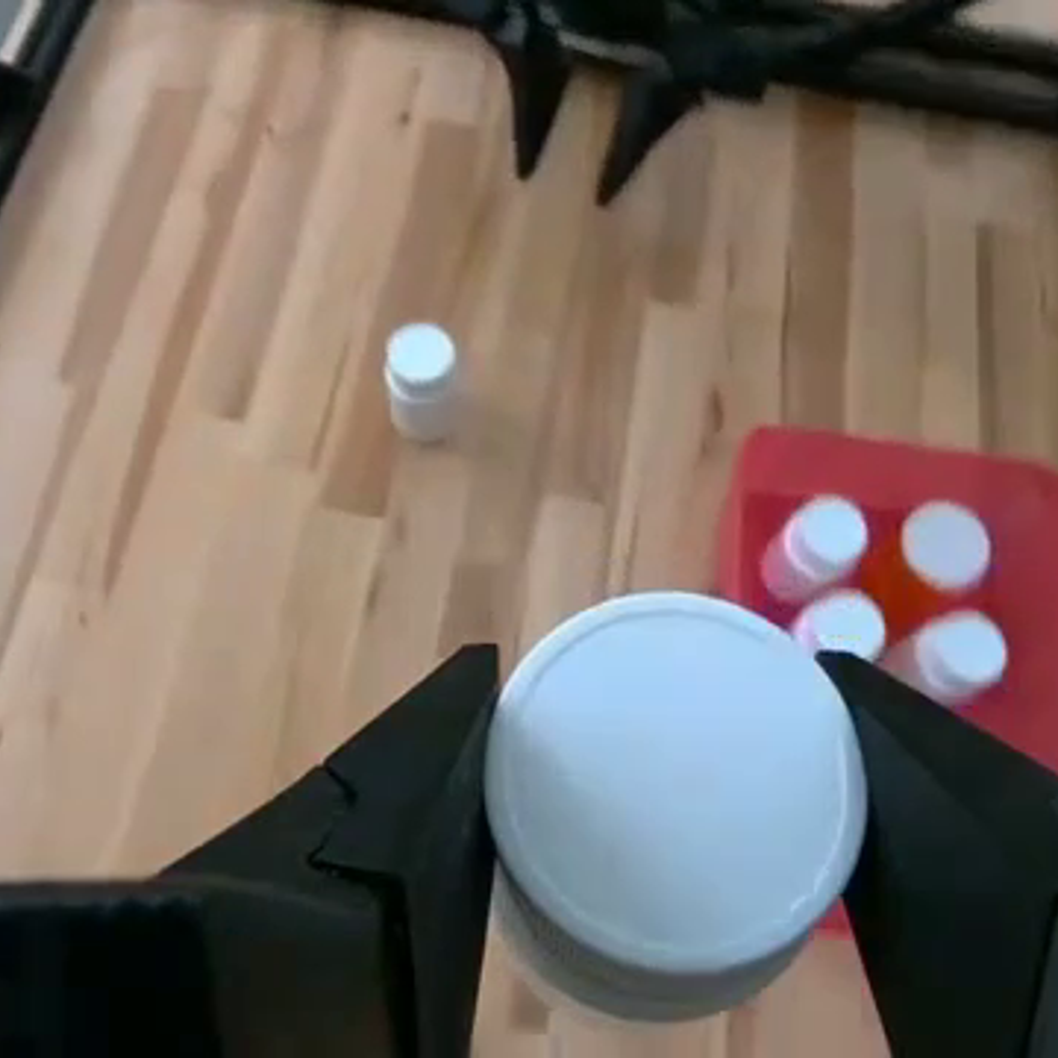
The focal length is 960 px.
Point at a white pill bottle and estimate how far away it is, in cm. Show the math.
Location: (674, 780)
Endpoints: (486, 806), (865, 806)
Size in the image = 865 - 486 = 379 px
True size ~ 3.5 cm
Depth = focal length * true size / size in the image = 960 * 3.5 / 379 = 8.9 cm
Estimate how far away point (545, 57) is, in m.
0.55
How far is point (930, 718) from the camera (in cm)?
8.8
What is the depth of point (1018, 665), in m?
0.53
